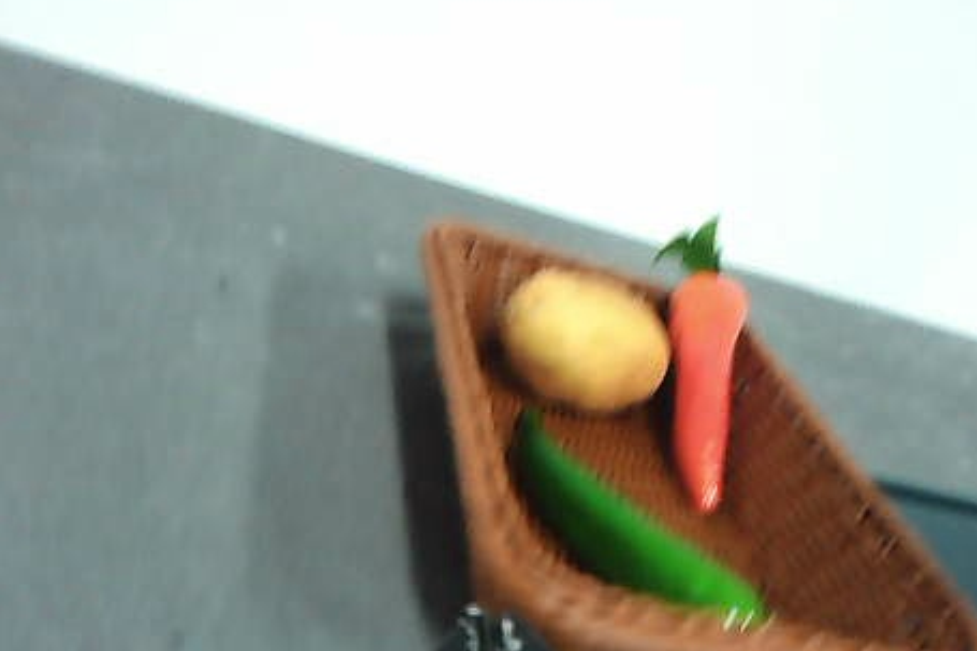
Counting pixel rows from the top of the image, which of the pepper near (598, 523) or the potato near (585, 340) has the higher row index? The pepper
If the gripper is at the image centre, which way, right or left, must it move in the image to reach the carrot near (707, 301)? Right
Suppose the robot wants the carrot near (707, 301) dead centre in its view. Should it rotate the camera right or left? Right
